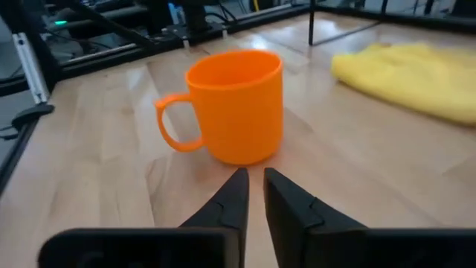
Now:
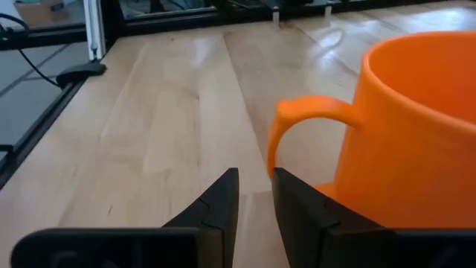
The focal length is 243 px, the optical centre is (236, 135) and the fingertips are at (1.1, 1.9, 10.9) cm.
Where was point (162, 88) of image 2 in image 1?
[104, 113]
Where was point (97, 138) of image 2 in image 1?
[63, 153]
